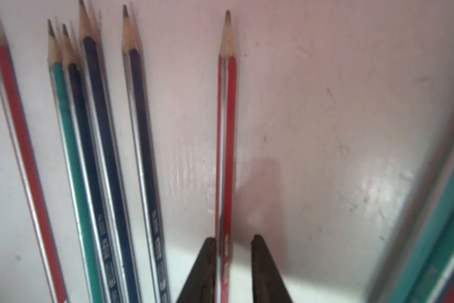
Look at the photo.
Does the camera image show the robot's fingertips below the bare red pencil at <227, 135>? yes
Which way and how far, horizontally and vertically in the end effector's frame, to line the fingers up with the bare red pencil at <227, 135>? left by 0.2 inches; up by 1.6 inches
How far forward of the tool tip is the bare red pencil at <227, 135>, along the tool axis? 0.7 inches
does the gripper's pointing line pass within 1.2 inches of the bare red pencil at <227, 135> no
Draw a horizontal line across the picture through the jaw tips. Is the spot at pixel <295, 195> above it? yes
